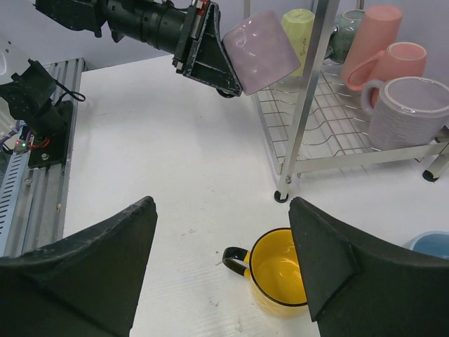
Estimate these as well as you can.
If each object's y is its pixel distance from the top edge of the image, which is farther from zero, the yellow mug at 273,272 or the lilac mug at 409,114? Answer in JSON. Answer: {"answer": "the yellow mug"}
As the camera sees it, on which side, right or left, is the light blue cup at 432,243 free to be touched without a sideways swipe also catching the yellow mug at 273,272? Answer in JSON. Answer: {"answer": "right"}
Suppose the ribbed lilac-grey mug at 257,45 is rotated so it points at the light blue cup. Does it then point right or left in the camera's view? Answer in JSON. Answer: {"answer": "right"}
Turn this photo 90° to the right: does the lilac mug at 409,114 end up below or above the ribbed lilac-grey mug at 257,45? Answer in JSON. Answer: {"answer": "below"}
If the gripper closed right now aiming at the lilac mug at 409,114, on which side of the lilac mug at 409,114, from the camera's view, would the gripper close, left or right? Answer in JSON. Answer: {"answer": "left"}
